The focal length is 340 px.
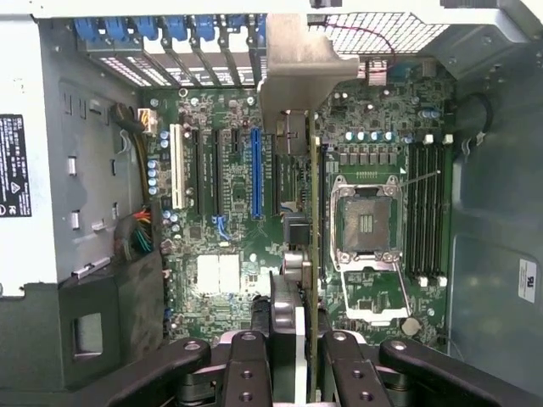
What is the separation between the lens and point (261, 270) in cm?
36.0

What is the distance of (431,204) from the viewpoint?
1.152 feet

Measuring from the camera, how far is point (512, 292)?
0.865 ft

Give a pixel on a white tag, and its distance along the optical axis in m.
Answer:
(526, 280), 0.248 m

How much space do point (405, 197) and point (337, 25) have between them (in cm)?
19.4

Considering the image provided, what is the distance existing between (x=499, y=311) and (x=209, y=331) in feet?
0.915

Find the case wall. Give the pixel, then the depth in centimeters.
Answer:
(488, 254), 29.5 centimeters

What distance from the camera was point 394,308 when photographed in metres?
0.365

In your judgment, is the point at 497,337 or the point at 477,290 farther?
the point at 477,290

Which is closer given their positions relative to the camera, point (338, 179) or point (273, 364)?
point (273, 364)

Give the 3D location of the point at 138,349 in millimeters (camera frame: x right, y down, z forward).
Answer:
(-113, 122, 284)

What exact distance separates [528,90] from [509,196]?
0.264ft

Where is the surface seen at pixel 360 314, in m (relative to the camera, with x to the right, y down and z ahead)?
(0.085, 0.102, 0.317)

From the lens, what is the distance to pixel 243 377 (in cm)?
8.3

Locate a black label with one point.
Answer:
(11, 143)

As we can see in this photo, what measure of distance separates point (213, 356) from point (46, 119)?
7.52 inches

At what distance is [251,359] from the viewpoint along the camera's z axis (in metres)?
0.090

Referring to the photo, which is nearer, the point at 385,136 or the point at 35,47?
the point at 35,47

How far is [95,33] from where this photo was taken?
0.748 ft

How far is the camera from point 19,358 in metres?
0.218
